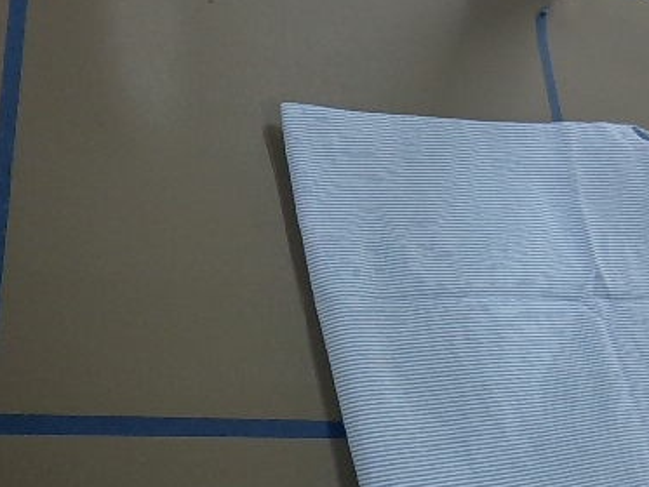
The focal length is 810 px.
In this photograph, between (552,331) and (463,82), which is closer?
(552,331)

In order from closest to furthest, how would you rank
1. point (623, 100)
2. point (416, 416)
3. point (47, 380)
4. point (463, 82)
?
point (47, 380) → point (416, 416) → point (463, 82) → point (623, 100)

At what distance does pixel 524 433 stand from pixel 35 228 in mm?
311

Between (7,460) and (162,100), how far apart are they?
22.9 centimetres

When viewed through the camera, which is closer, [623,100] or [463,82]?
[463,82]

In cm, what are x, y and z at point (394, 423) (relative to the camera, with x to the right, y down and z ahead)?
(4.0, 10.3, 46.2)

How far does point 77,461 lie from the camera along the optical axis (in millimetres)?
390

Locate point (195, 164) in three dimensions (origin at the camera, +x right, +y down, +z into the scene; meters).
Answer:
(-0.077, -0.047, 0.485)

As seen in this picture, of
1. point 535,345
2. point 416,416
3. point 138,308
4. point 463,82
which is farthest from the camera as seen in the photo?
point 463,82

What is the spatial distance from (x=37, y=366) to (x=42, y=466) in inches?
1.96

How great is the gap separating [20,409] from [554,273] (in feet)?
1.165

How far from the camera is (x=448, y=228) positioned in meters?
0.539

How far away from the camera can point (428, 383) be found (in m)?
0.483

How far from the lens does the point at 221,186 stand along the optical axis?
0.486 meters

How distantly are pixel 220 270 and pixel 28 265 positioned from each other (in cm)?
10.4

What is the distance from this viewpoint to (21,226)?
426 mm

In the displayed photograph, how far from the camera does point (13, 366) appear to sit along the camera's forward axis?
39.6 centimetres

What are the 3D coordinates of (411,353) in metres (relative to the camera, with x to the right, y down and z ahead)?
(0.052, 0.067, 0.487)

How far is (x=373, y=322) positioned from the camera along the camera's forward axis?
48.5 cm

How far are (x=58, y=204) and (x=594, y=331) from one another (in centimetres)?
35.6

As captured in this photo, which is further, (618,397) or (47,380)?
(618,397)

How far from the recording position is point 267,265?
1.565ft

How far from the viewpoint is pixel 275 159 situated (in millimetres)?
511
